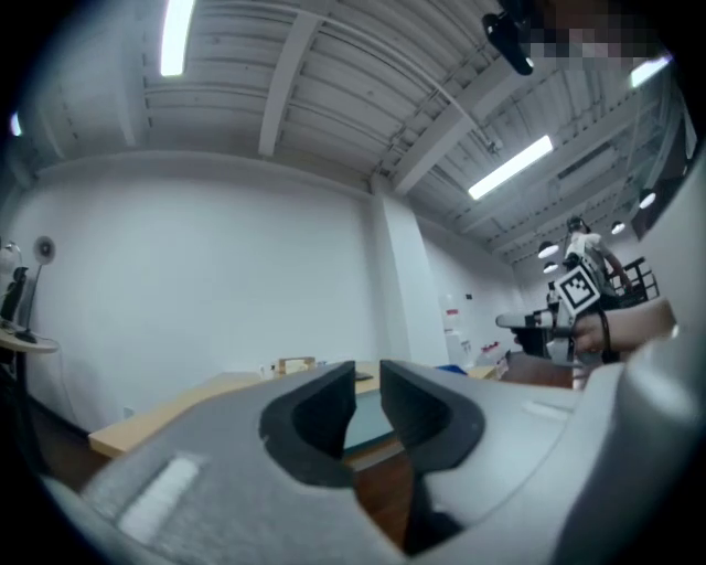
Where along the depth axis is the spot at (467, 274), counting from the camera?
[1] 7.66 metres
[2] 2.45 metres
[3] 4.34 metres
[2]
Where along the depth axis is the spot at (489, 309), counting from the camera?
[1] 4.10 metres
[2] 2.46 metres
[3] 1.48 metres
[2]
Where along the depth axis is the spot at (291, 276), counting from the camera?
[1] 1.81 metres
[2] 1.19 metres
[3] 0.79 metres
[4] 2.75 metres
[2]
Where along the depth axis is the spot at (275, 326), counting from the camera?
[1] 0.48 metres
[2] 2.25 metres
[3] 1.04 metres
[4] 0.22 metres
[3]
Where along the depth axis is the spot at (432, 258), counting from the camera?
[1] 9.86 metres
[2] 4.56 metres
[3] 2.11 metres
[3]
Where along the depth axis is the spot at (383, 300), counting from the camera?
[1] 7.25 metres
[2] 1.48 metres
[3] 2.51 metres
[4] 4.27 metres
[2]
